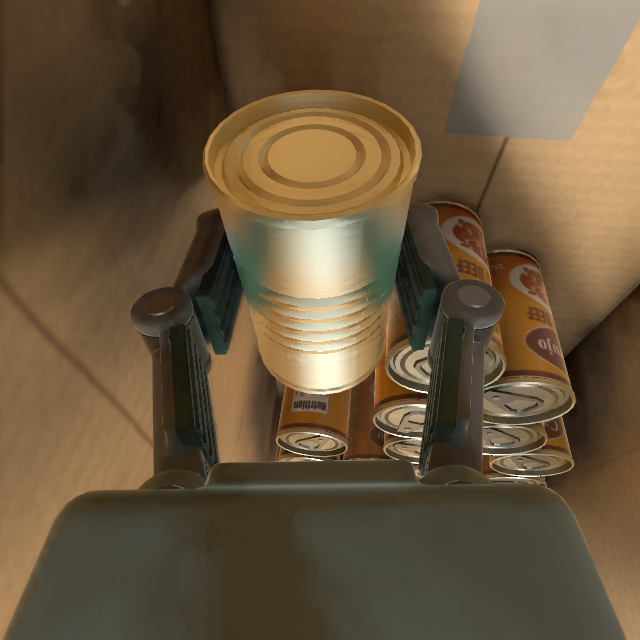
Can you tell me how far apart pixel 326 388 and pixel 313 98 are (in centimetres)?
9.6

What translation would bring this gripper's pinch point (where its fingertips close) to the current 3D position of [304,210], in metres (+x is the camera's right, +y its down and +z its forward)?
(-0.003, -0.004, -0.045)

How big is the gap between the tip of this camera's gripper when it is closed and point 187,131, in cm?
6.9

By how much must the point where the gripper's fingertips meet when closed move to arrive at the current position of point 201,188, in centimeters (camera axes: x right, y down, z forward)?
(-4.8, -3.4, 3.3)

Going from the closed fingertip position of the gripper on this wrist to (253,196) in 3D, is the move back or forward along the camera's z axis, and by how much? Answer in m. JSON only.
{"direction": "back", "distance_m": 0.042}

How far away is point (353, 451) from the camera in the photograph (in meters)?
0.33

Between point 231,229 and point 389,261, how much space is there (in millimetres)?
42

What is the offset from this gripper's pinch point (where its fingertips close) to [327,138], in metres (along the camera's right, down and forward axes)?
(0.003, -0.026, -0.030)

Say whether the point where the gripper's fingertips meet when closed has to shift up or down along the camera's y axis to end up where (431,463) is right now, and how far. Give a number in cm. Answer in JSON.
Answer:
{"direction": "down", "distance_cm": 4.9}

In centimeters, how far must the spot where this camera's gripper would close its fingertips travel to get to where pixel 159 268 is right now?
5.5

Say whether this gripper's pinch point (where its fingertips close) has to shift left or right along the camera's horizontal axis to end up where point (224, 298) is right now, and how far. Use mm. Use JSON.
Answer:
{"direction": "left", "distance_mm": 27}

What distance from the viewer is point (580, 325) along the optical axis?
290 millimetres

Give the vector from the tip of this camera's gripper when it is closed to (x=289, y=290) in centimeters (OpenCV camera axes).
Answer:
(-0.7, 1.3, -2.9)

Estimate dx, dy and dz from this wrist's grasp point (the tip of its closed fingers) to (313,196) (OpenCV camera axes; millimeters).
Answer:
(-1, -7, -43)

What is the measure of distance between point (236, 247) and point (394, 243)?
4.1 cm

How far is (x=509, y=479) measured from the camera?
323 millimetres

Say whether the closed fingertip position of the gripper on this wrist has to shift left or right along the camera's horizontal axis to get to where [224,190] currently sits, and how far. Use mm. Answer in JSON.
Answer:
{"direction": "left", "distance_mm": 22}

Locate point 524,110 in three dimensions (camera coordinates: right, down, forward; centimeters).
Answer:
(8.7, -8.9, 17.4)

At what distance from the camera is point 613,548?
0.26 metres

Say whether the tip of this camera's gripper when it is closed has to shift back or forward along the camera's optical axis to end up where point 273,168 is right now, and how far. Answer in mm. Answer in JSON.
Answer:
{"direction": "back", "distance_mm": 36}
